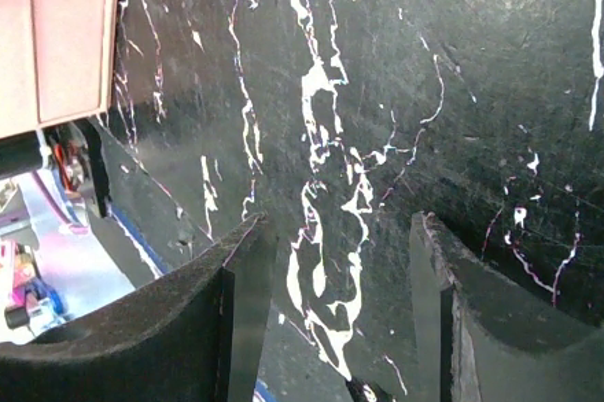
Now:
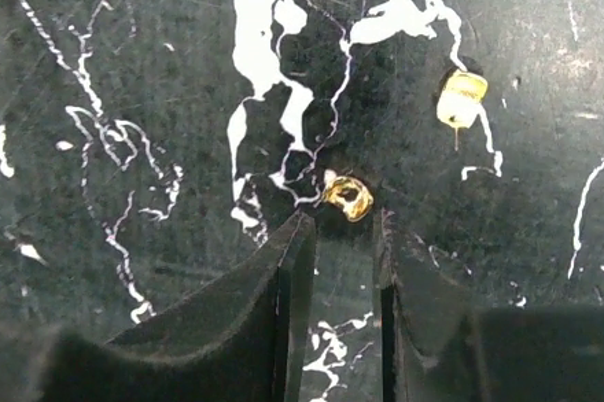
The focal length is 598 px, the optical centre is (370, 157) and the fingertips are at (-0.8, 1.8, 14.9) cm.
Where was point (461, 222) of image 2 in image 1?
[461, 15]
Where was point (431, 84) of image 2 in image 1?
out of view
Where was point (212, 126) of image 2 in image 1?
out of view
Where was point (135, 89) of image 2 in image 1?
out of view
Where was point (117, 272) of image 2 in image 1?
[234, 64]
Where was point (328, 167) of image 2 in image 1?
out of view
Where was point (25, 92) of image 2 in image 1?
out of view
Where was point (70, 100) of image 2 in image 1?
out of view
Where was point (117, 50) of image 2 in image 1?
out of view
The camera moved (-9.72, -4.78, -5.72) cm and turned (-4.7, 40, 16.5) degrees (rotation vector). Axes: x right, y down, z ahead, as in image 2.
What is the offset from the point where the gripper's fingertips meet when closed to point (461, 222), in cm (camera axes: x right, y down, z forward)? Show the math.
Same point in image 1: (461, 15)
Lens distortion: small
With the camera's turn undone = (461, 15) rotated by (4.7, -40, -16.5) degrees = (-60, -25)
Shift in x = -60 - 461 = -521 px
Pixels from centre = -60 - 370 = -430 px
Depth = (focal length * move right - pixels from centre * move ahead) / shift = (598 * (-9.72) - (-430) * (-5.72)) / (-521) = (-5812.56 - 2459.6) / (-521) = -8272.16 / (-521) = 15.9 cm
Right of the camera = (x - centre x) * depth / focal length = (461 - 370) * 15.9 / 598 = 2.4 cm
Down from the camera = (y - centre y) * depth / focal length = (222 - 157) * 15.9 / 598 = 1.7 cm
Offset = (right, down, depth) - fingertips = (2.4, 1.7, 15.9) - (-0.8, 1.8, 14.9) = (3.2, -0.1, 1.0) cm
If I closed now, would that point be between the fingertips? maybe
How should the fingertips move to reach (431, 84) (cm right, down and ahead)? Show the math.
Same point in image 1: out of view, so can't triangulate
Estimated depth ~ 14.1 cm
Right of the camera = (x - centre x) * depth / focal length = (431 - 370) * 14.1 / 598 = 1.4 cm
Down from the camera = (y - centre y) * depth / focal length = (84 - 157) * 14.1 / 598 = -1.7 cm
Offset = (right, down, depth) - fingertips = (1.4, -1.7, 14.1) - (-0.8, 1.8, 14.9) = (2.2, -3.5, -0.8) cm
If I closed now, would that point be between the fingertips? no
